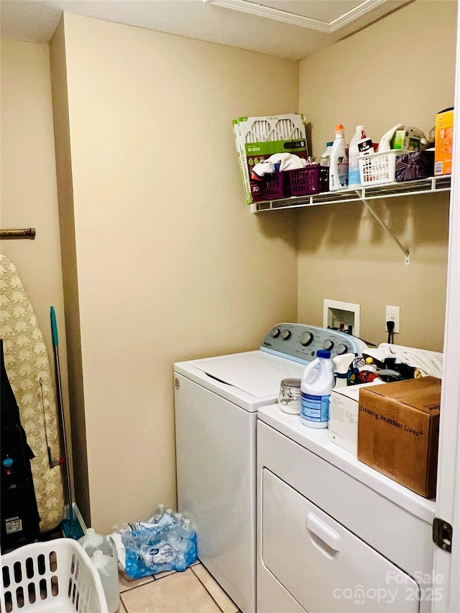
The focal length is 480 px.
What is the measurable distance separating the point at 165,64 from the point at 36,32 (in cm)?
55

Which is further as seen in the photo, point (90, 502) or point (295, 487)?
point (90, 502)

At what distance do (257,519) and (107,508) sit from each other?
810 mm

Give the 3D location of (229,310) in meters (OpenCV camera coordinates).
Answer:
(0.00, 0.02, 2.33)

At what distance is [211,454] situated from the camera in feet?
6.27

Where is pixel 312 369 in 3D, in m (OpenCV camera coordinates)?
(0.25, 0.19, 1.46)

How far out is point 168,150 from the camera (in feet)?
6.92

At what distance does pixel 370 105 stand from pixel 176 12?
866 millimetres

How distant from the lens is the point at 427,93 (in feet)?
5.76

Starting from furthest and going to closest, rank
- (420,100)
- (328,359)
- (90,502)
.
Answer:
1. (90,502)
2. (420,100)
3. (328,359)

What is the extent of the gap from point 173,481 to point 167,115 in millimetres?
1691

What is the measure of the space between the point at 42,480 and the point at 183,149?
160 cm

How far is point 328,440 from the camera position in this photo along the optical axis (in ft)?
4.42

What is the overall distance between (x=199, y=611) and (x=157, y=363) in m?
1.00

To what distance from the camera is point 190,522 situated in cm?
217

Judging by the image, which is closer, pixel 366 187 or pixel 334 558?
pixel 334 558

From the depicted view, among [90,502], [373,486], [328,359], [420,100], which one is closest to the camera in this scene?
[373,486]

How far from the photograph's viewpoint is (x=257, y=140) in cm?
219

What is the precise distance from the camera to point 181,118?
212 cm

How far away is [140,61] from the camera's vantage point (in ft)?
6.60

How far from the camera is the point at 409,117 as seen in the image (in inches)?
72.4

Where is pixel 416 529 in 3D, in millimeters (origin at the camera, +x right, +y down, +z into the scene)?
(409, 489, 1050)

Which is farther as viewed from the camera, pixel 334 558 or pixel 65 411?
pixel 65 411
